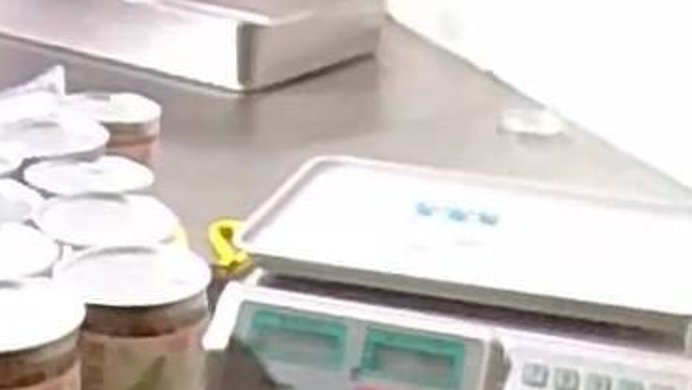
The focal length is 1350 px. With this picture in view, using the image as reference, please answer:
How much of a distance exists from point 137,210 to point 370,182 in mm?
270

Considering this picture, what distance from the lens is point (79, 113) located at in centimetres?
106.3

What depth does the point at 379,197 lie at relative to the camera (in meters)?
1.061

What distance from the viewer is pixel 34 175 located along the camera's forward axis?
90.0 centimetres

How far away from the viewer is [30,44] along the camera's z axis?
188.7 centimetres

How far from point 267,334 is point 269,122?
34.74 inches

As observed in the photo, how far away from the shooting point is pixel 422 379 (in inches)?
33.87

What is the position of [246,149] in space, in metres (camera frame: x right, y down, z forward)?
(-0.126, -0.058, 1.707)

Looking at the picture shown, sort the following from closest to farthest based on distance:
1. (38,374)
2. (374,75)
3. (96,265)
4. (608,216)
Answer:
(38,374)
(96,265)
(608,216)
(374,75)

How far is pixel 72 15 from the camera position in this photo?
1814mm

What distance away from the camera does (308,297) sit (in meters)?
0.930

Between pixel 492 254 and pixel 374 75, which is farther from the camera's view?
pixel 374 75

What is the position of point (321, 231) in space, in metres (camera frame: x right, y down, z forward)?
(-0.019, 0.029, 1.051)

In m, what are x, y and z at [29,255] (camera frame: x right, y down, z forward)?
(-0.183, 0.035, 0.771)

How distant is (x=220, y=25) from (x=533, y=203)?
75.0 cm

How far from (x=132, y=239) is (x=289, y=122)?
95.5cm

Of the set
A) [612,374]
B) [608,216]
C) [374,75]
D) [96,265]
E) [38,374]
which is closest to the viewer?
[38,374]

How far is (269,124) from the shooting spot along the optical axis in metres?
1.742

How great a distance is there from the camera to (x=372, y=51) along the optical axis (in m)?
1.905

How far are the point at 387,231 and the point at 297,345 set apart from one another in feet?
0.647

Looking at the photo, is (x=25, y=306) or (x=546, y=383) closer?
(x=25, y=306)

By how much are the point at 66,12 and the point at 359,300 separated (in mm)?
1028

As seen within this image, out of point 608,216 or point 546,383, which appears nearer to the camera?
point 546,383
